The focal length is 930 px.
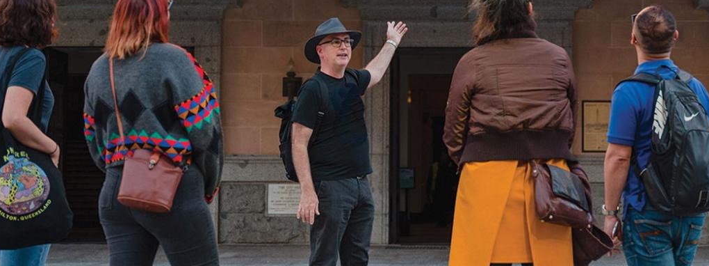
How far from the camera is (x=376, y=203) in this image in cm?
1206

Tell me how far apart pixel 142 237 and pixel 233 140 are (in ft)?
29.7

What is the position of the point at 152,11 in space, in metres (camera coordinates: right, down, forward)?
(-0.74, -0.45, 3.47)

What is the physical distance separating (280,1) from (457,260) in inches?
362

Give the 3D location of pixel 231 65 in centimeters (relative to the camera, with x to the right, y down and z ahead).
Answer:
(-164, -90, 1247)

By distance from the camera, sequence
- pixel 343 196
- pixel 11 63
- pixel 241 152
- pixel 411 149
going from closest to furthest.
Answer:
pixel 11 63 → pixel 343 196 → pixel 241 152 → pixel 411 149

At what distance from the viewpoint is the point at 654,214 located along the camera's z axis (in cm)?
367

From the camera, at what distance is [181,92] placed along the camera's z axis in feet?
11.0

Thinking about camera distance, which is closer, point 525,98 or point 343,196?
point 525,98

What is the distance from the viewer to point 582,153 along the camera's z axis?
12.1 m

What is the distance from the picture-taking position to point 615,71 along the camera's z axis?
12.1m

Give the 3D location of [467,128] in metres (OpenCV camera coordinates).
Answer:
(0.45, -0.02, 3.73)

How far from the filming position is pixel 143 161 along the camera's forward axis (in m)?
3.31

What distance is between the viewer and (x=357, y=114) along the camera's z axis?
5.08 meters

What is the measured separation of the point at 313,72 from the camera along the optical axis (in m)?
12.2

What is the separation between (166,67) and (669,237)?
2067 millimetres

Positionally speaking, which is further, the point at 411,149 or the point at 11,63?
the point at 411,149

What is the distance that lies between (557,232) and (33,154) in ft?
7.20

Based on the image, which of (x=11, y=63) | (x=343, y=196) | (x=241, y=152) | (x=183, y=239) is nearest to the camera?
(x=183, y=239)

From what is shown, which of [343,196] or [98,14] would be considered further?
[98,14]

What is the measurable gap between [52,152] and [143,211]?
973 millimetres

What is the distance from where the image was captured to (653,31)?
3785mm

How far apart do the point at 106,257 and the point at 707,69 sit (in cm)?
789
